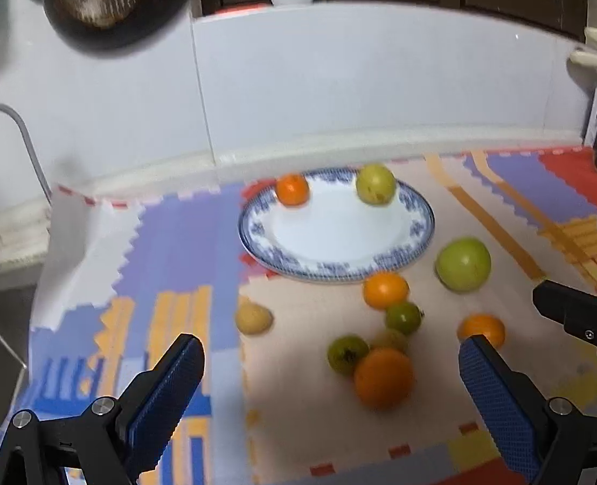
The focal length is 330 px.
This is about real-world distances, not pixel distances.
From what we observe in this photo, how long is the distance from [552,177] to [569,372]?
38.8cm

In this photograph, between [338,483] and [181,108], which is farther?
[181,108]

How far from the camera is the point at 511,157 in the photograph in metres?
0.468

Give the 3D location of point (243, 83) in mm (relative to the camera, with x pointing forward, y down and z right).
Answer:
(393, -206, -76)

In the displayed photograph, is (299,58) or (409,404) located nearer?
(409,404)

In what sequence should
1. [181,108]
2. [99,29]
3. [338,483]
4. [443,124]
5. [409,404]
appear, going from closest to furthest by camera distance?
[338,483] < [409,404] < [99,29] < [181,108] < [443,124]

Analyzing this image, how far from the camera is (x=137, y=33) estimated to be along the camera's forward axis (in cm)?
31.5

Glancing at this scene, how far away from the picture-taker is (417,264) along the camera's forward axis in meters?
0.306

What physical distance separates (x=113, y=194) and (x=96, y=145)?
80mm

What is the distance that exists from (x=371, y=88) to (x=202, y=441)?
44.8cm

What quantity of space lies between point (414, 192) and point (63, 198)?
45.8 centimetres

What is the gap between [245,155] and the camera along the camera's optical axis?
1.483 ft

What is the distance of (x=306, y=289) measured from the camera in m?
0.298

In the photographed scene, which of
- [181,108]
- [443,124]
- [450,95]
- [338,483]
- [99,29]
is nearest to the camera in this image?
[338,483]

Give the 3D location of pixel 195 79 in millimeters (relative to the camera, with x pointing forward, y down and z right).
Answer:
(379, -210, -138)

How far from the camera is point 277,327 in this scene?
0.267 meters

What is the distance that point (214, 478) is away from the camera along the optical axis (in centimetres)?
16.8

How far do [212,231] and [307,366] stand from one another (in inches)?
8.48

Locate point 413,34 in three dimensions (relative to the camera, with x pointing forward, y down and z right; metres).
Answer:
(0.371, -0.288, 0.151)

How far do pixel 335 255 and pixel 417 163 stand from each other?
23.5cm

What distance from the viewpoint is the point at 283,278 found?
12.34 inches

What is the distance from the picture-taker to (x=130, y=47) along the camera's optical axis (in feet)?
1.099

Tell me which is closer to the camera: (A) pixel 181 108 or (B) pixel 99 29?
(B) pixel 99 29
